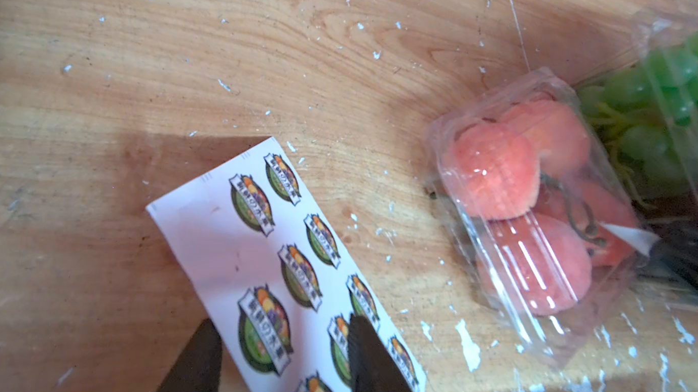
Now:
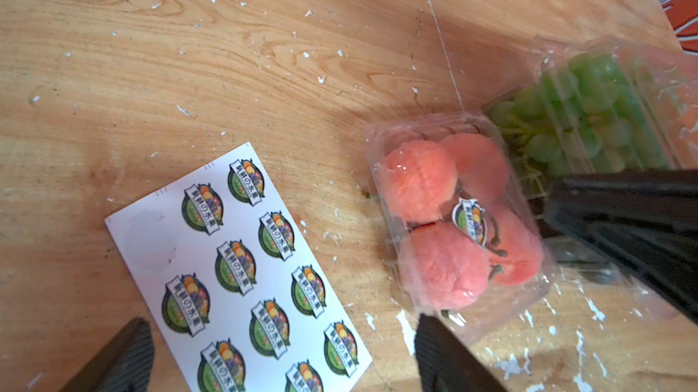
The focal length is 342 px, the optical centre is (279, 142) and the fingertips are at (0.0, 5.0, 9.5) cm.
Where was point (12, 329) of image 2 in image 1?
[42, 320]
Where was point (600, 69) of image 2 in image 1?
out of view
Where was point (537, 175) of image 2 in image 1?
[629, 174]
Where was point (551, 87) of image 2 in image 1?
[663, 69]
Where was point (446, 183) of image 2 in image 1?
[531, 177]
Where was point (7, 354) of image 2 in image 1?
[37, 346]
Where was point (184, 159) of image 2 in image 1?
[225, 140]
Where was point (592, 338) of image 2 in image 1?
[679, 363]
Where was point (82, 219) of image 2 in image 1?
[116, 203]
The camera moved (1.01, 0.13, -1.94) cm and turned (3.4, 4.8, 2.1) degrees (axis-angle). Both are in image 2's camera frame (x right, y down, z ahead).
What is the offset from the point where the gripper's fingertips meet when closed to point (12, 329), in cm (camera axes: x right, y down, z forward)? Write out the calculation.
Match in image 1: (42, 320)
Lens distortion: small
Without the rotation = (42, 320) rotated by (-3.4, -4.8, -2.1) degrees = (-5, 370)
Disparity in y = 370 − 329 = 41 px
Pixels from centre = 370 − 142 = 228 px
Depth = (focal length × move down − pixels from centre × move ahead) / disparity = (342 × 0.13 − 228 × (-1.94)) / 41 = (44.46 − (-442.32)) / 41 = 486.78 / 41 = 11.9 cm
Right of the camera ≈ -9.4 cm
Down from the camera ≈ 6.2 cm
Offset = (right, down, depth) − fingertips = (-9.4, 6.2, 11.9) − (0.0, 5.0, 9.5) = (-9.4, 1.2, 2.4) cm
Between the fingers? no
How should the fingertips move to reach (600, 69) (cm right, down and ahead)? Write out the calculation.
Match in image 1: out of view, so can't triangulate
Depth ≈ 21.1 cm
Right of the camera ≈ 19.9 cm
Down from the camera ≈ -4.2 cm
Offset = (right, down, depth) − fingertips = (19.9, -4.2, 21.1) − (0.0, 5.0, 9.5) = (19.9, -9.2, 11.6) cm
Between the fingers? no
